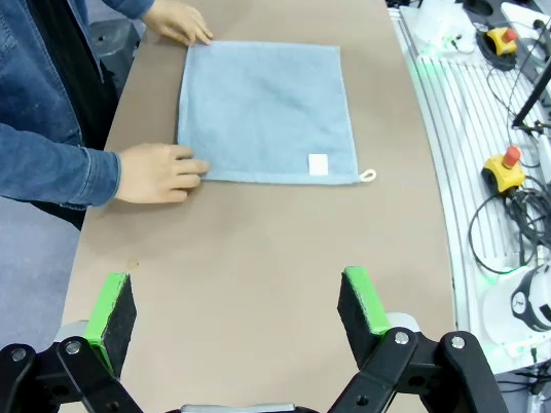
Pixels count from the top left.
Would a ruler show the towel seen at (263,114) as wider than 70 cm? Return a boolean. -> False
